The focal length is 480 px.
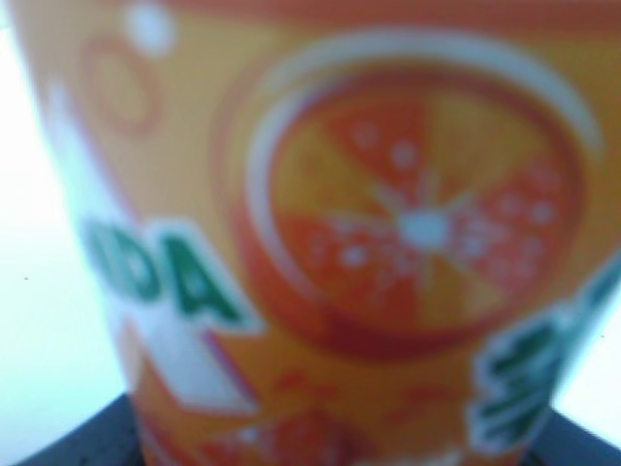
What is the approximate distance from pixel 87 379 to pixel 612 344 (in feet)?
0.684

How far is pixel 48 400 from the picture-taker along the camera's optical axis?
17.8cm

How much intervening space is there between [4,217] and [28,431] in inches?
5.17

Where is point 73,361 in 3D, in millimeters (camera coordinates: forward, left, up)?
(192, 94, -58)

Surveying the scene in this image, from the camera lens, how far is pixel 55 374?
0.188 m

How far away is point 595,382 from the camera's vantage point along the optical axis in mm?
181

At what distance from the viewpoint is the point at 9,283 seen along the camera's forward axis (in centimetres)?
22.2

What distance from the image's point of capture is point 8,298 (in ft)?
0.708

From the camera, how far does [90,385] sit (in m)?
0.184

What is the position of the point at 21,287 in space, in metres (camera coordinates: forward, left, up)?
(0.219, 0.131, -0.032)

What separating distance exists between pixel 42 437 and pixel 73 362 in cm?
3.1

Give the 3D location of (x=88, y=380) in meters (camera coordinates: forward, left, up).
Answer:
(0.186, 0.085, -0.063)

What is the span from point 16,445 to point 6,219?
5.21 inches

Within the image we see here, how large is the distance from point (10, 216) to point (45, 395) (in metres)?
0.118

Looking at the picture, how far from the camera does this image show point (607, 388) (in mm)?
179

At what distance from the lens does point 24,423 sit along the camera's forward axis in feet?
0.557

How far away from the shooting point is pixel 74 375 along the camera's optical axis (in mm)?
188
